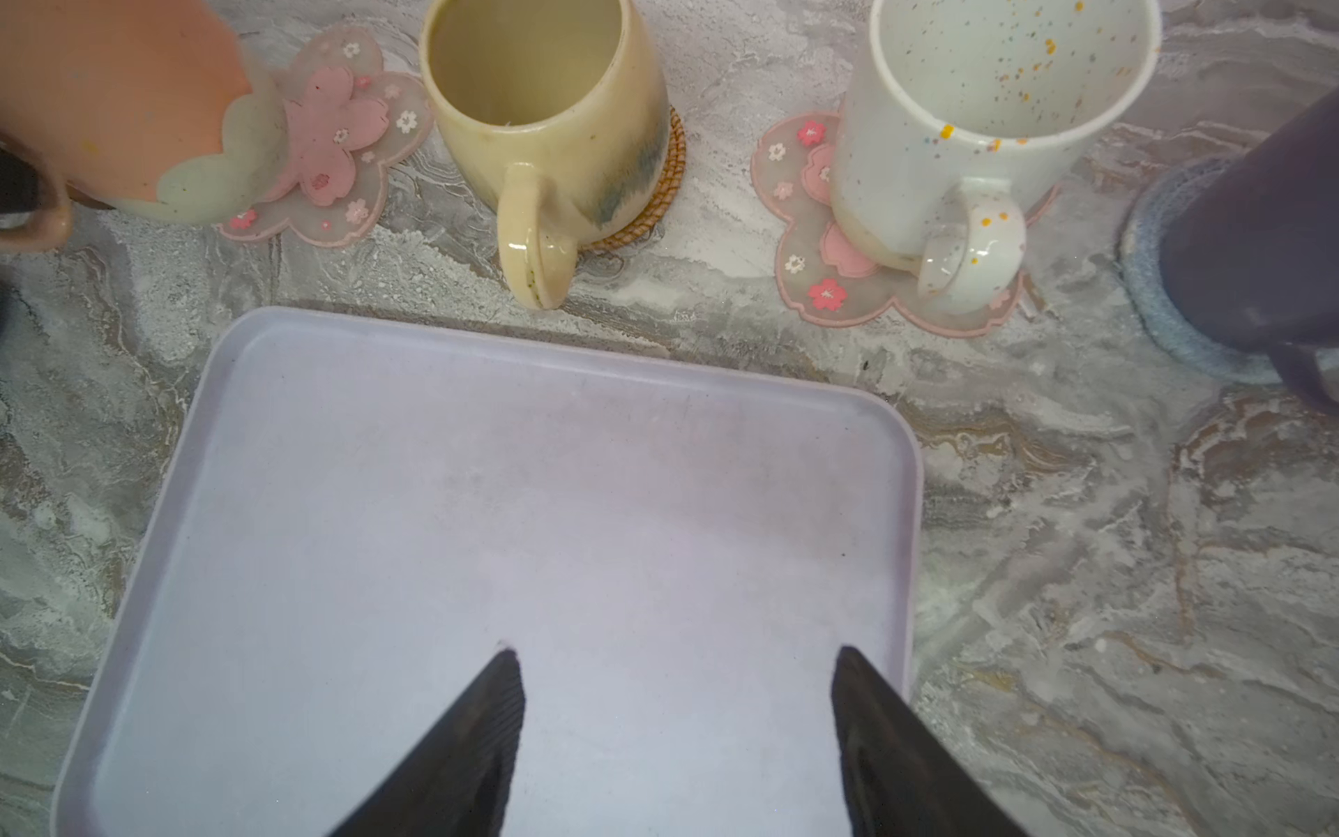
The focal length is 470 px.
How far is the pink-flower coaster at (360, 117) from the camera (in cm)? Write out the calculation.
True size ≈ 13.8 cm
Edges: (303, 238), (374, 40)
Apparent size = sqrt((374 - 303)^2 + (238 - 40)^2) = 210 px
Depth = focal length * true size / apparent size = 470 * 13.8 / 210 = 30.9 cm
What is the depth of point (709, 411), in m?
0.237
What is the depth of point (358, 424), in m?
0.258
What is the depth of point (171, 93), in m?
0.177
